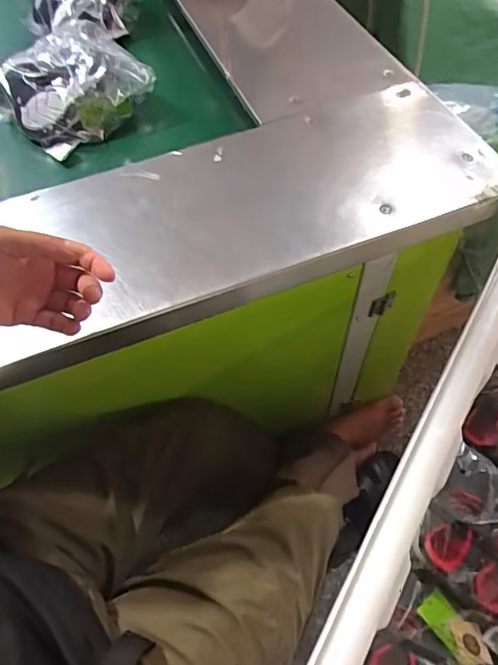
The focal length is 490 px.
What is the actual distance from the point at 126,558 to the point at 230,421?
27.8 cm

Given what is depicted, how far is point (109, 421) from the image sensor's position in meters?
0.662

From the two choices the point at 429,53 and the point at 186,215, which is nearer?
the point at 186,215

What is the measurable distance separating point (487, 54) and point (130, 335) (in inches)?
40.91

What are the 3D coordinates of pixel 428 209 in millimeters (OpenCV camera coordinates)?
(211, -144, 581)

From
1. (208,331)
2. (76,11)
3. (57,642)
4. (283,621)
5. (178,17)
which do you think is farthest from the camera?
(178,17)

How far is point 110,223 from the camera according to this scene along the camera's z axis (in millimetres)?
597

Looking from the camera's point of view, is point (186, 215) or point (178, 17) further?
point (178, 17)

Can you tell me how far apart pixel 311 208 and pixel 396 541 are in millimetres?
374

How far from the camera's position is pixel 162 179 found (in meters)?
0.626

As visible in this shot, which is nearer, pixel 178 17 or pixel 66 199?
pixel 66 199

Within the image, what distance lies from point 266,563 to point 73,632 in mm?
209

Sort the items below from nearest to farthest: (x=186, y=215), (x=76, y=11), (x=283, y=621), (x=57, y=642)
(x=57, y=642)
(x=283, y=621)
(x=186, y=215)
(x=76, y=11)

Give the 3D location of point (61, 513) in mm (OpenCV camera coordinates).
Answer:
(-205, 198, 538)

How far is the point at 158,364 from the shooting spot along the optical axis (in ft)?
2.188

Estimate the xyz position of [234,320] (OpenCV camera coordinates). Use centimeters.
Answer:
(-2.0, -1.6, 65.6)

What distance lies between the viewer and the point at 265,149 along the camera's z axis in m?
0.658

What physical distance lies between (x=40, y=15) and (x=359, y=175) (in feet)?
2.185

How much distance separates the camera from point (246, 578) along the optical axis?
0.527 meters

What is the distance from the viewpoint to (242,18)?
107.2 centimetres

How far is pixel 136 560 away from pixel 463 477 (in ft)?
1.382

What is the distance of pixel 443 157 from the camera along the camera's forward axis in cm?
63.5

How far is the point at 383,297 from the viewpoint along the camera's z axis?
2.336 feet
